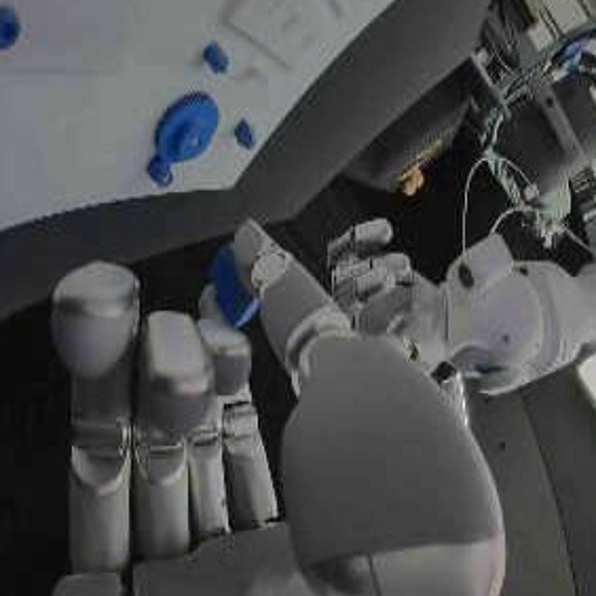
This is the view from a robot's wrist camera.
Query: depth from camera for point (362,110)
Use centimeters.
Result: Around 48.1 centimeters.
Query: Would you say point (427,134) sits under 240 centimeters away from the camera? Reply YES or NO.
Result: YES.
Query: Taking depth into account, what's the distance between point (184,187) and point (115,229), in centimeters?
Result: Around 8.7 centimeters.
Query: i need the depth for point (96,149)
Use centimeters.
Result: Around 17.1 centimeters.
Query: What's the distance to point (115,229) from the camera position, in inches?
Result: Around 10.7 inches.
